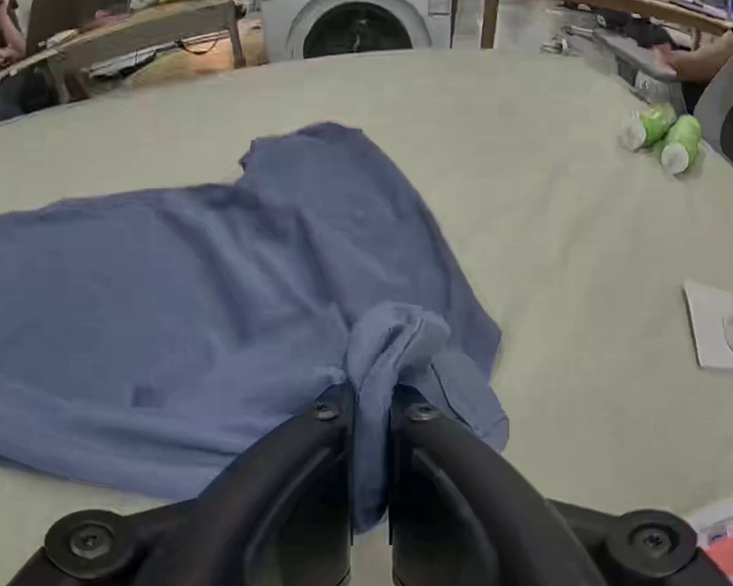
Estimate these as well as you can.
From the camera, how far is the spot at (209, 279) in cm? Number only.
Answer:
30.3
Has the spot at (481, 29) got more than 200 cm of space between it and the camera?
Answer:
no
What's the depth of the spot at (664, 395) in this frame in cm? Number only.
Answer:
21.6
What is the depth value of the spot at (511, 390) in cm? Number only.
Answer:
23.8
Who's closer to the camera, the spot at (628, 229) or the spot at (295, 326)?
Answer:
spot at (295, 326)
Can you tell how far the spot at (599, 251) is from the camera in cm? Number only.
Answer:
30.6
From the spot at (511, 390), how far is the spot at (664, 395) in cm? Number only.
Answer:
12.1
